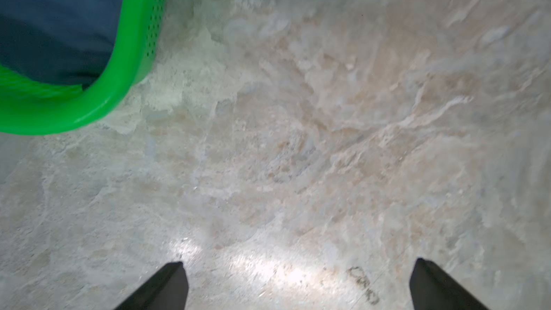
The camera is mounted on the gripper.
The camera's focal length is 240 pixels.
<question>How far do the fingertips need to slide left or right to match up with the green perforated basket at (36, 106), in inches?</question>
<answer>Best guess: 6.4 in to the left.</answer>
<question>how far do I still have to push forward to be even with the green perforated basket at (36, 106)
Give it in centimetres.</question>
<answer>About 7.5 cm.</answer>
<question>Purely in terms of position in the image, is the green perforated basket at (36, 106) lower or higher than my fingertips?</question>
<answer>The green perforated basket at (36, 106) is higher in the image.</answer>
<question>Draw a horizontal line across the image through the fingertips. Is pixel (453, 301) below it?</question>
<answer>Yes.</answer>
